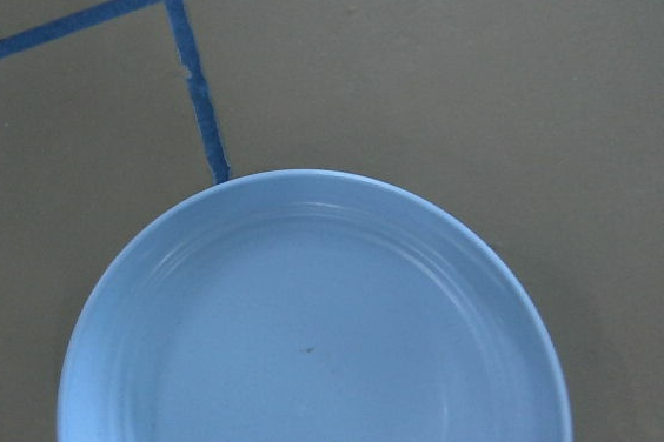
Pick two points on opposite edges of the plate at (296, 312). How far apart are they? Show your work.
True size ≈ 19.3 cm
Edges: (71, 341), (550, 341)
Size in pixels = 550 − 71 = 479 px
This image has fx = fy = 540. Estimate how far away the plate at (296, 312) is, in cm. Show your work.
Depth = focal length × true size / size in pixels = 540 × 19.3 / 479 = 21.8 cm
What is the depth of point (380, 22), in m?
0.254
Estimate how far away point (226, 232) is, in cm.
24.2
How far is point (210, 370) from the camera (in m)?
0.244
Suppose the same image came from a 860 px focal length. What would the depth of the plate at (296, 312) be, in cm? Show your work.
Depth = focal length × true size / size in pixels = 860 × 19.3 / 479 = 34.7 cm
